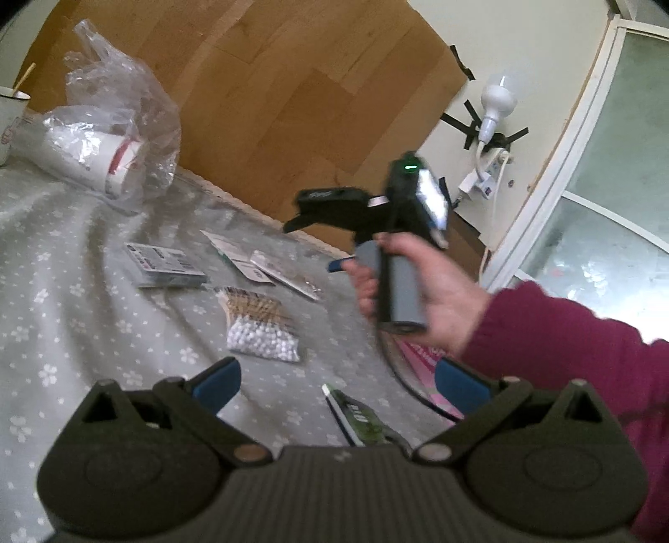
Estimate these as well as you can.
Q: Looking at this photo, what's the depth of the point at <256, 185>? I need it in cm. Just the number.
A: 48.9
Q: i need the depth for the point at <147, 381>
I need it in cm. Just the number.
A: 14.4
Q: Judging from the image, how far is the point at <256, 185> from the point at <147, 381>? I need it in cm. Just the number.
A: 41.2
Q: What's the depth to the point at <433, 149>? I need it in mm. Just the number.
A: 583
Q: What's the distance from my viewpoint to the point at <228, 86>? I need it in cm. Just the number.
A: 38.1
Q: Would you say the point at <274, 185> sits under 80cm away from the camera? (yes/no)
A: Yes.
